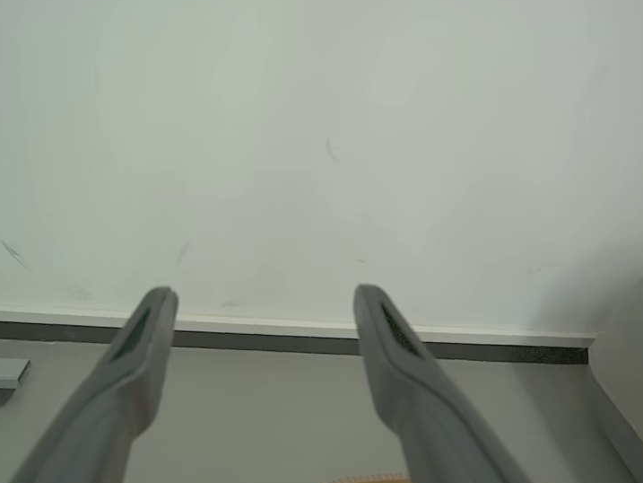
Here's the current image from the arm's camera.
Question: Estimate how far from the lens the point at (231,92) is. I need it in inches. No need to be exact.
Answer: 22

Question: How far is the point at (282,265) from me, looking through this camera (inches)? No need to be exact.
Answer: 27

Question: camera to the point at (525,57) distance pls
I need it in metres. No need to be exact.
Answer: 0.58

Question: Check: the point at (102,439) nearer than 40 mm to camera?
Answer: No

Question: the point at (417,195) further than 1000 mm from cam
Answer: No

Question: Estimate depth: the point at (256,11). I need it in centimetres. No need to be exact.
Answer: 51

